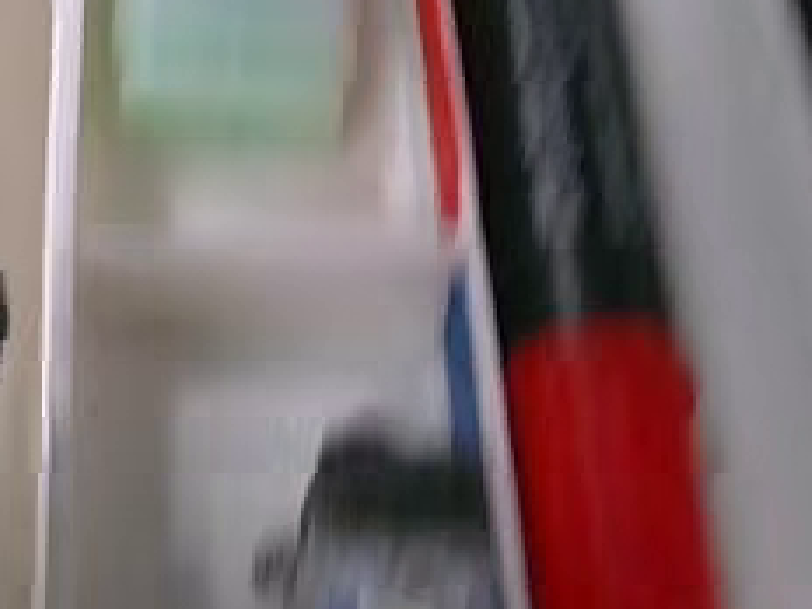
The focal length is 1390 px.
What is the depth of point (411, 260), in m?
0.15
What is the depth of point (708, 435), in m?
0.15
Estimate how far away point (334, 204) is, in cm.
15.7
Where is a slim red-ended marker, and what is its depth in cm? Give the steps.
Location: (600, 383)
Edge pixels: (481, 196), (641, 175)
Size in pixels = √((641 − 481)² + (196 − 175)²) = 161 px
True size ≈ 1.7 cm
Depth = focal length × true size ÷ size in pixels = 1390 × 1.7 ÷ 161 = 14.7 cm
